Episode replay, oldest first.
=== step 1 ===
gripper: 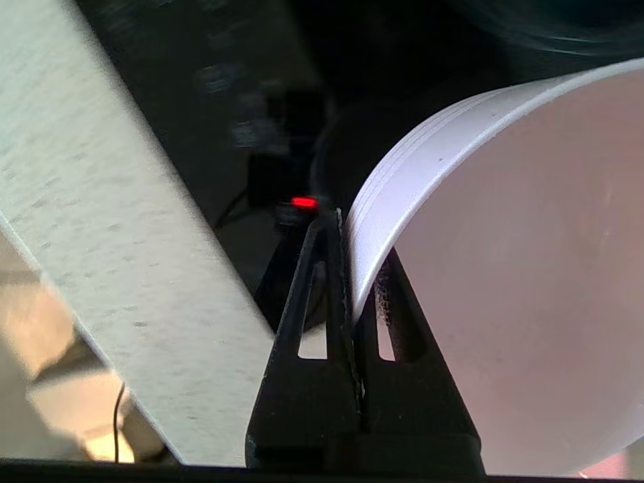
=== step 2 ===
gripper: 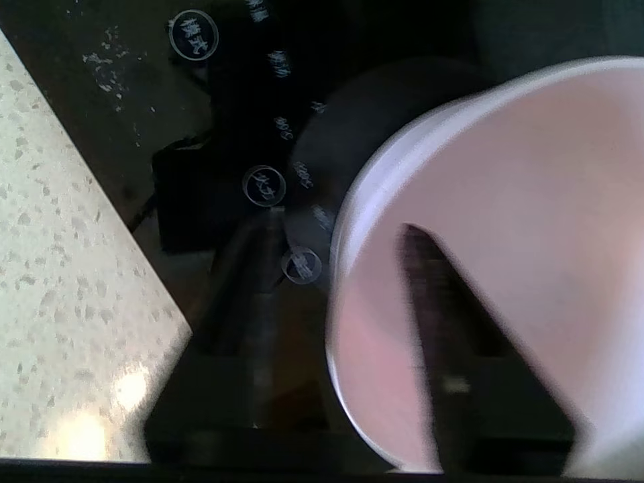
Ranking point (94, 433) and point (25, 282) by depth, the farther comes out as point (94, 433).
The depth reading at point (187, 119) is 141 mm.
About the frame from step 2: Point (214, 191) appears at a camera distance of 150 mm.
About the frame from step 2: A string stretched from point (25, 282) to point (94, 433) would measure 71 mm.
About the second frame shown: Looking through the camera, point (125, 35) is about 128 mm away.
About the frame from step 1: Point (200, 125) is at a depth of 237 mm.
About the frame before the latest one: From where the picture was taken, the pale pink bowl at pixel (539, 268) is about 194 mm away.
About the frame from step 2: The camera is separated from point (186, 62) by 135 mm.
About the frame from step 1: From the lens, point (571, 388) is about 193 mm away.
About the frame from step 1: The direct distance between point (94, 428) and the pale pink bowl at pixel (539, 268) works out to 1034 mm.
